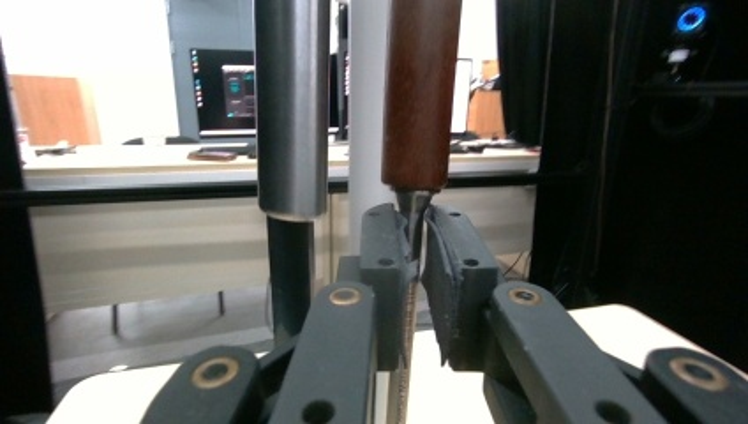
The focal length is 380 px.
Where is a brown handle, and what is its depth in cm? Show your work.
Pixel: (408, 124)
Opposite edges: (384, 92), (451, 97)
Apparent size = √((451 − 384)² + (97 − 92)²) = 67 px
Actual size ≈ 1.8 cm
Distance from the camera = focal length × actual size / apparent size = 380 × 1.8 / 67 = 10.2 cm
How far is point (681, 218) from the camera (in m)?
1.167
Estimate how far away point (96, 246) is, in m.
1.252
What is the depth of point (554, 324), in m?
0.065
